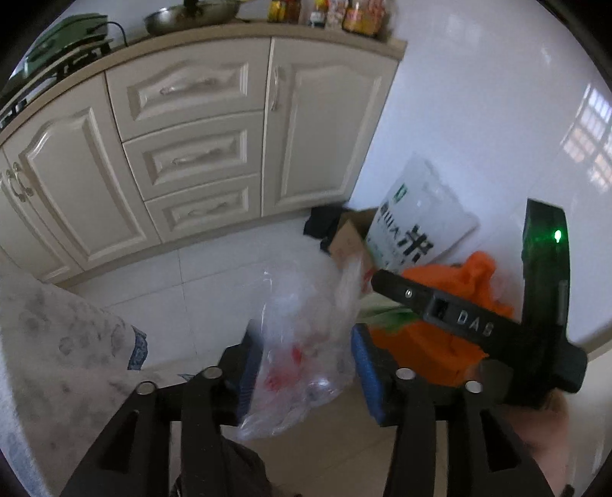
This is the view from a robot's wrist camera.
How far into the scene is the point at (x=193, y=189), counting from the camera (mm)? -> Roughly 642 millimeters
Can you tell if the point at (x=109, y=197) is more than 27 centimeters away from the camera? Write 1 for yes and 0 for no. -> 1
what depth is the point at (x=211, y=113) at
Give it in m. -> Roughly 0.470 meters
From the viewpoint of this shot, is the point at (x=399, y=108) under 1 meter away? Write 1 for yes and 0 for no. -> 1
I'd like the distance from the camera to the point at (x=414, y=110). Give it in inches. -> Roughly 21.9 inches
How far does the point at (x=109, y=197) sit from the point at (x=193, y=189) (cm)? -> Roughly 26.7 centimeters
